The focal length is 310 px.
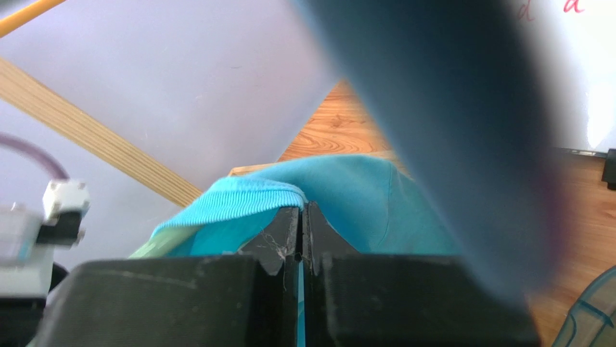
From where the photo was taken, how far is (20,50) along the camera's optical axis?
19.57 inches

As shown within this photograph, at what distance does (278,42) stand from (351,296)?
79.8cm

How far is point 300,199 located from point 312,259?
60 mm

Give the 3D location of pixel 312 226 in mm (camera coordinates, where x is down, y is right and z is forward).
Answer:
(18, 3, 105)

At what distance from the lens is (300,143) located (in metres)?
0.712

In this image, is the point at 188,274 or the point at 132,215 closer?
the point at 188,274

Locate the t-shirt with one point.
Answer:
(354, 188)

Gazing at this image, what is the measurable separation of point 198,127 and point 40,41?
29.1 centimetres

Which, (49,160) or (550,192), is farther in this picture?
(49,160)

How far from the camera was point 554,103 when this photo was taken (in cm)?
32.6

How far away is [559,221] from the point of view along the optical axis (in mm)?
306

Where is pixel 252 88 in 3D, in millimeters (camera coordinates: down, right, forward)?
(-198, -121, 737)

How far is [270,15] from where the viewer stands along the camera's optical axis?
0.732m

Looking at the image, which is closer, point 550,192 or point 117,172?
point 550,192

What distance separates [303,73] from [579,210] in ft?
2.124

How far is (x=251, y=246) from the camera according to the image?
0.090 m

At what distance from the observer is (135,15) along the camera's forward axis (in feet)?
1.895

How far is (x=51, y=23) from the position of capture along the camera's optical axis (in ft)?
1.687
